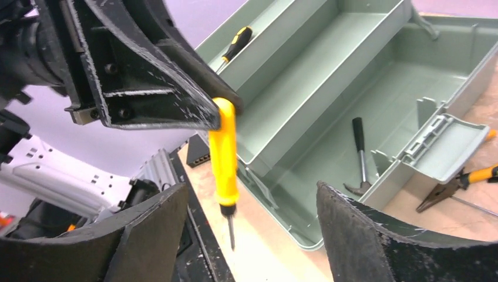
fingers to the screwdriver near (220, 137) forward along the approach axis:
1.3 inches.
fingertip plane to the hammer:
6.2 inches.
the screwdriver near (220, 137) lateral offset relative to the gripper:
0.8 inches to the left.
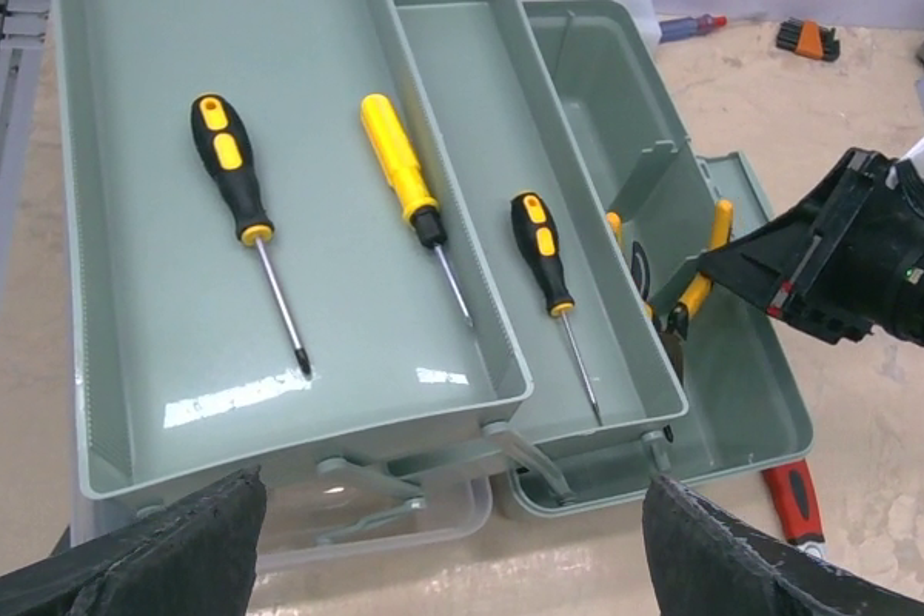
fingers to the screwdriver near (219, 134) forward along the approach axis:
8.5 inches.
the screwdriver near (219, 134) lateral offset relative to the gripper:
4.8 inches to the left.
